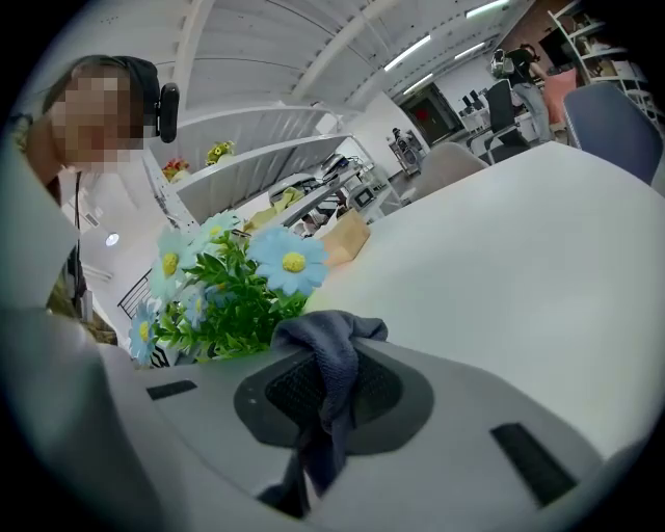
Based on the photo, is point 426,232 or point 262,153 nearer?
point 426,232

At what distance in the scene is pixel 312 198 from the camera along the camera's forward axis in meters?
0.958

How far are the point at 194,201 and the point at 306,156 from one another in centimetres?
112.8

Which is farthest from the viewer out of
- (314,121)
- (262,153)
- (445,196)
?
(314,121)

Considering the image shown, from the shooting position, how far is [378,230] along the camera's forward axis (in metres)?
0.393

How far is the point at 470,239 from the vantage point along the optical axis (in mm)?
156

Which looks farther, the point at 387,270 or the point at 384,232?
the point at 384,232

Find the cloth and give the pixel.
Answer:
(328,349)

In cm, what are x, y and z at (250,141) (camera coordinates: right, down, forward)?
(-82.6, -115.5, 118.2)

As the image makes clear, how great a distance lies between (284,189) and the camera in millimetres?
1032

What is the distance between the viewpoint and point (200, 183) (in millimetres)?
585

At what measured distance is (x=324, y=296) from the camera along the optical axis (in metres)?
0.309

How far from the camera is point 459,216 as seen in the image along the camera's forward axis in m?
0.201

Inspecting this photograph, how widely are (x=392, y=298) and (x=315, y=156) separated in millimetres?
1893

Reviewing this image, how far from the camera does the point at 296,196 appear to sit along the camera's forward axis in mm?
910

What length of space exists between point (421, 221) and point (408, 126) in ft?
20.351

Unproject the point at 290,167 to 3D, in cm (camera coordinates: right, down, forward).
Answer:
(-46.5, -94.2, 140.3)

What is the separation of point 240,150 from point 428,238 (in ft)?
5.792
